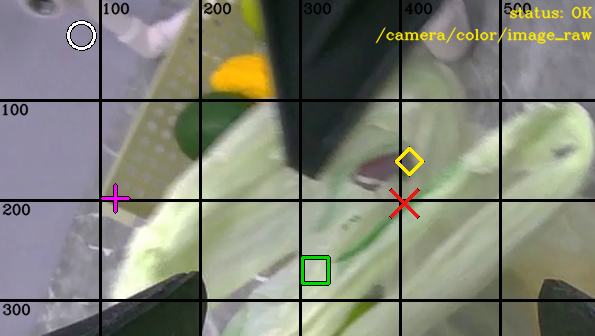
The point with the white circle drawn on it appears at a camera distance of 30 in.
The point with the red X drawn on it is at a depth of 7 in.
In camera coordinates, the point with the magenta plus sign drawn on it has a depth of 22 in.
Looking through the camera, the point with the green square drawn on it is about 7 in away.
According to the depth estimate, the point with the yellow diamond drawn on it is 8 in from the camera.
